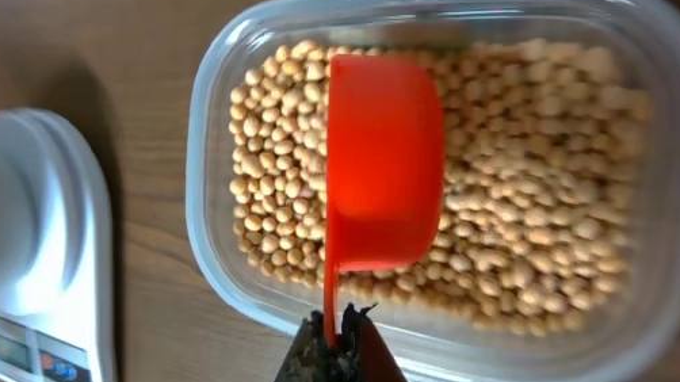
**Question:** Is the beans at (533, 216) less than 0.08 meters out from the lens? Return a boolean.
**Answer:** False

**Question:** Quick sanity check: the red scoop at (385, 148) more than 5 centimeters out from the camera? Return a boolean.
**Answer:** True

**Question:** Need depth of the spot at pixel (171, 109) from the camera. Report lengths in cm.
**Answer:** 27.2 centimeters.

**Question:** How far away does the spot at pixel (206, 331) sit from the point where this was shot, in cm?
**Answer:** 26.9 centimeters.

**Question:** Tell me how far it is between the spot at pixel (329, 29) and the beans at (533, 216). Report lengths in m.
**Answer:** 0.092 meters.

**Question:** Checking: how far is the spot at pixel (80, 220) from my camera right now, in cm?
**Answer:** 27.4 centimeters.

